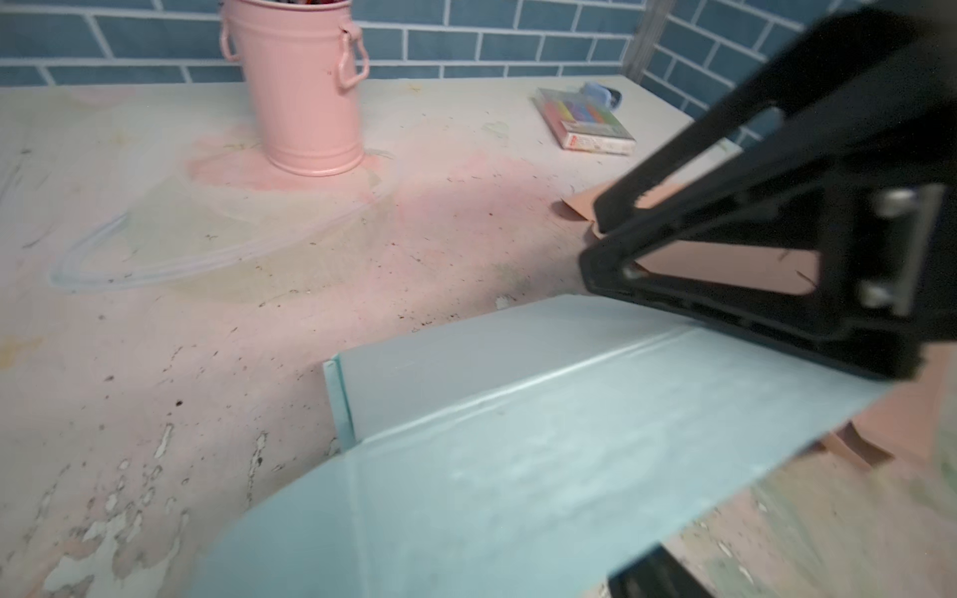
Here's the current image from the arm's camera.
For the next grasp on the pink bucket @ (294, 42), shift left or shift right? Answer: left
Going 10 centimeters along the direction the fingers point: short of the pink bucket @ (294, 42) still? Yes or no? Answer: yes
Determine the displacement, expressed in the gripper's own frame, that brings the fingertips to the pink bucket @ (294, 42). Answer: 12.1 centimeters to the left; 15.2 centimeters up; 24.6 centimeters forward
